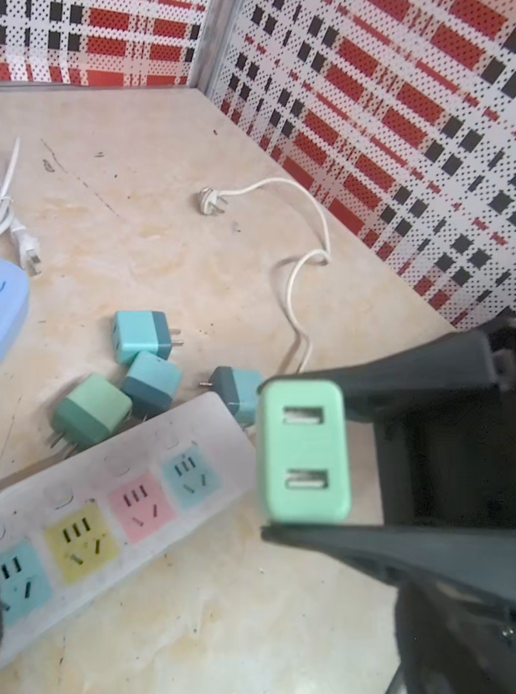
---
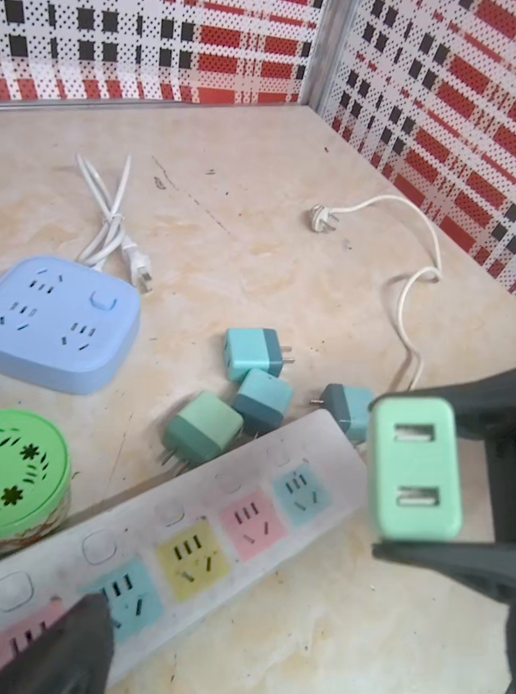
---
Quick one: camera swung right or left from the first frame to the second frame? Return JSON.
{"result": "left"}
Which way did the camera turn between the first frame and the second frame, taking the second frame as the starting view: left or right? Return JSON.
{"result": "right"}
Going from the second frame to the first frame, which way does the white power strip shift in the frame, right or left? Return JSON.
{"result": "left"}
